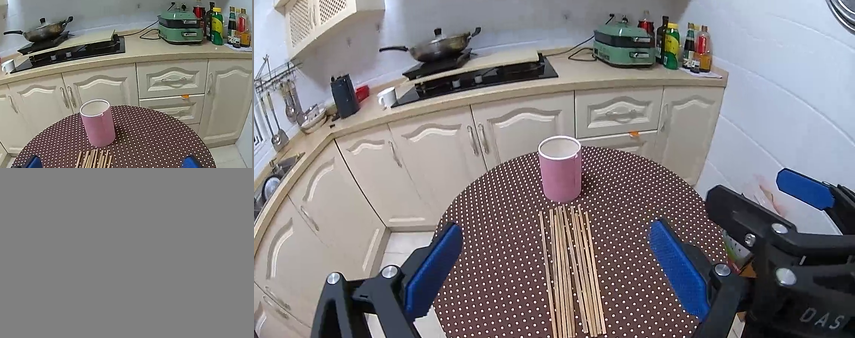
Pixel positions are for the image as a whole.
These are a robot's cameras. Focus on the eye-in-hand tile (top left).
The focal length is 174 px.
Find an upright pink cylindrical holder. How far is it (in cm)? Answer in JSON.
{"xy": [98, 123], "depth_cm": 43.5}
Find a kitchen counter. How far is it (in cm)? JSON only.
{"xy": [140, 48], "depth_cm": 93.6}
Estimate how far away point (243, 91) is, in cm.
88.8
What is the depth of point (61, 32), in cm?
108.2
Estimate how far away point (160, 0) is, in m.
1.116
